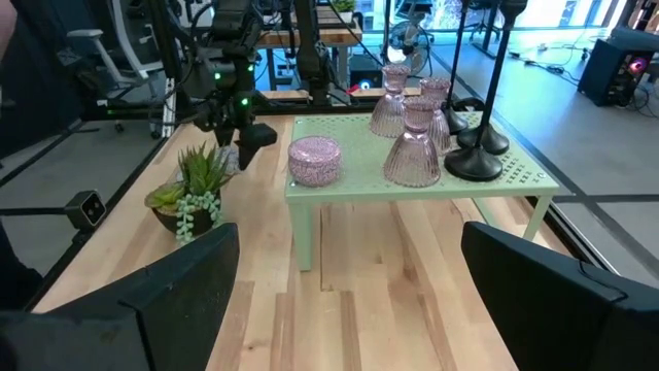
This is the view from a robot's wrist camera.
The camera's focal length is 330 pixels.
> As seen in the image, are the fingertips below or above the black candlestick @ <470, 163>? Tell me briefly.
In the image, the fingertips are below the black candlestick @ <470, 163>.
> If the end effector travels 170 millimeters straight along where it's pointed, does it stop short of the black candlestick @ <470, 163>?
yes
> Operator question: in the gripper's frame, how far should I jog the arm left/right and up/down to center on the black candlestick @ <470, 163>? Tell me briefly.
It's 16.1 centimeters to the right and 6.1 centimeters down.
